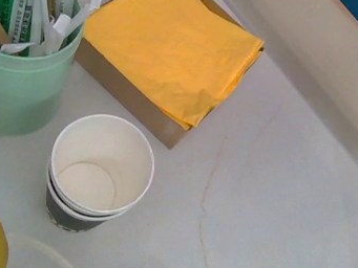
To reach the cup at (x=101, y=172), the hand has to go left.
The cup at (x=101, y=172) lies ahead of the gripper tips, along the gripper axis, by 10.9 in.
